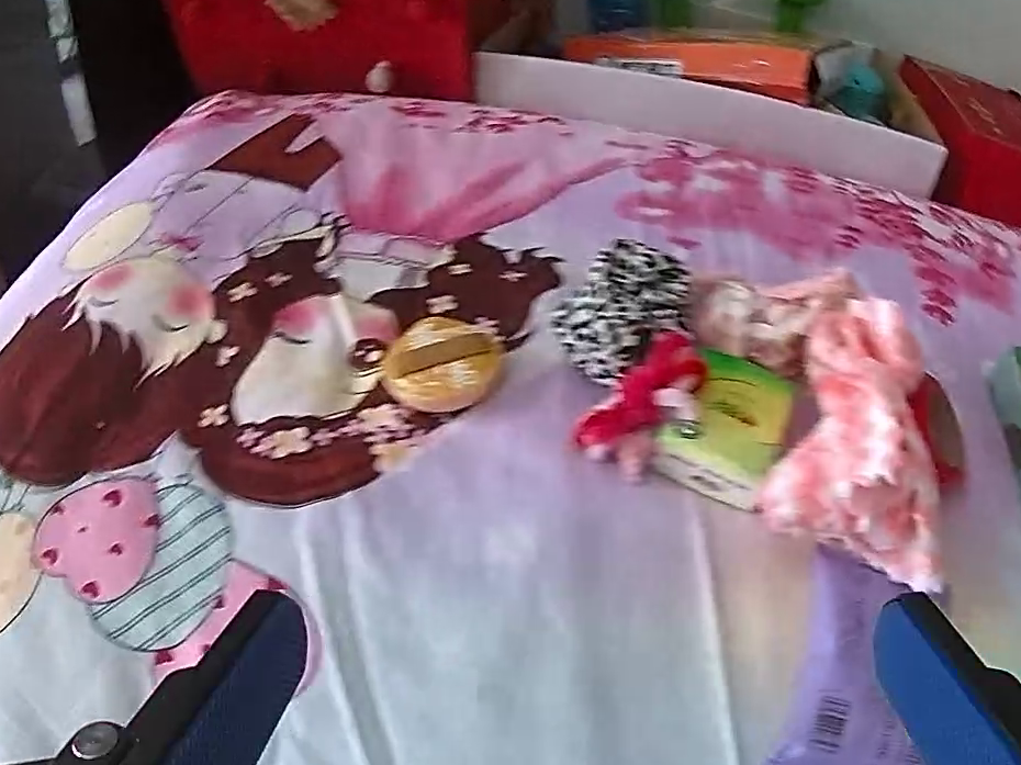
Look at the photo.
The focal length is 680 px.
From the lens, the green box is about 27 centimeters away.
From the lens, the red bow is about 26 centimeters away.
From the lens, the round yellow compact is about 28 centimeters away.
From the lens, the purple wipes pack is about 20 centimeters away.
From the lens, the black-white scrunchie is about 27 centimeters away.
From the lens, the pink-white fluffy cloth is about 23 centimeters away.
